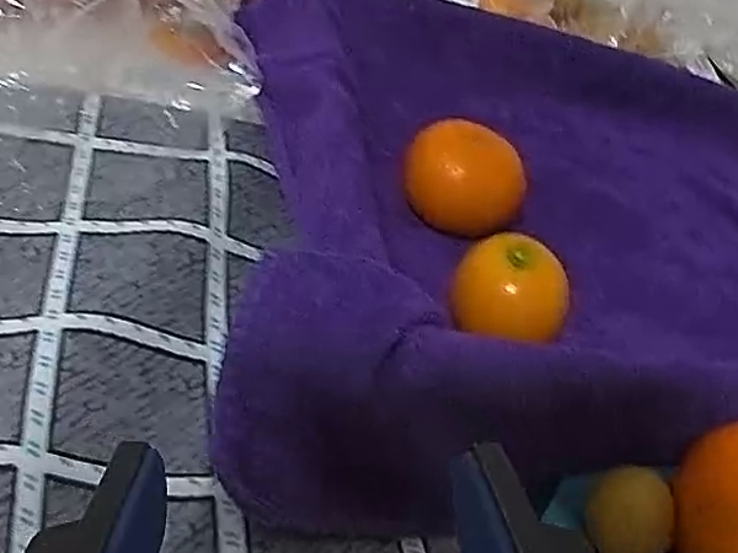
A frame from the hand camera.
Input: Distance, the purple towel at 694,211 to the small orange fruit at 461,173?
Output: As the crow flies, the purple towel at 694,211 to the small orange fruit at 461,173 is 14.5 cm.
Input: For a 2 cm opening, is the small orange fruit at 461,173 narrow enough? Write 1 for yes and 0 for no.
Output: 0
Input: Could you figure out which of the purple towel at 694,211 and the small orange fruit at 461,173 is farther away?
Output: Of the purple towel at 694,211 and the small orange fruit at 461,173, the more remote from the camera is the purple towel.
